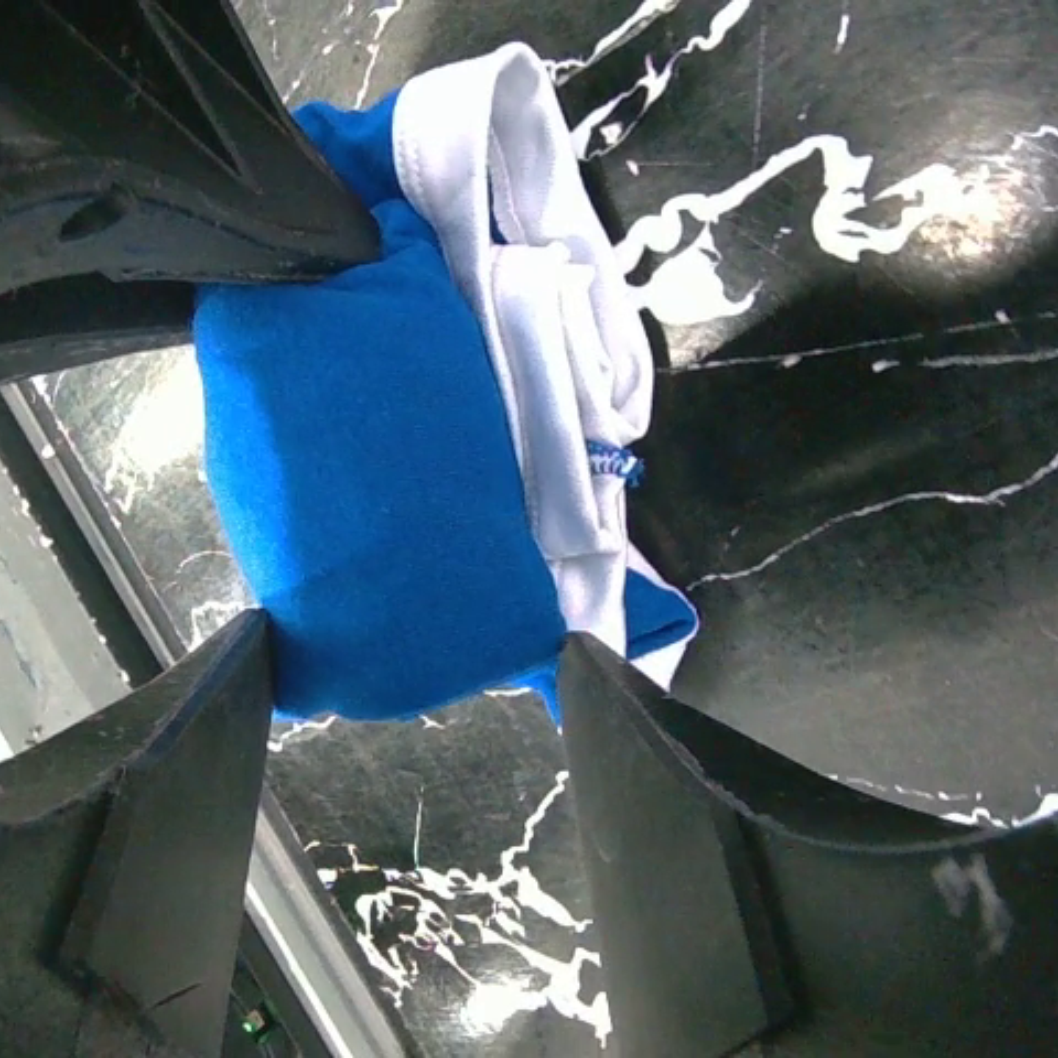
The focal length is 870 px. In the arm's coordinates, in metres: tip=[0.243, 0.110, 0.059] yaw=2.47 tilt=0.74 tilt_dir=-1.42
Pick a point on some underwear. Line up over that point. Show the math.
Underwear: at (371, 486)
Where the gripper would land: (412, 650)
Error right in the picture ≈ -0.004 m
Error up in the picture ≈ 0.030 m
Picture right, in the arm's axes = (cos(yaw), sin(yaw)) = (cos(2.47), sin(2.47)) = (-0.783, 0.622)
Picture up, in the arm's axes = (-sin(yaw), cos(yaw)) = (-0.622, -0.783)
Move = error right · picture right + error up · picture up = -0.004 · (-0.783, 0.622) + 0.030 · (-0.622, -0.783) = (-0.016, -0.026) m
Target = tip + move = (0.243, 0.110) + (-0.016, -0.026) = (0.227, 0.084) m
Distance to move = √((-0.016)² + (-0.026)²) = 0.031 m
Lined up already (within 0.02 m)? 0.031 ≥ 0.02, so no
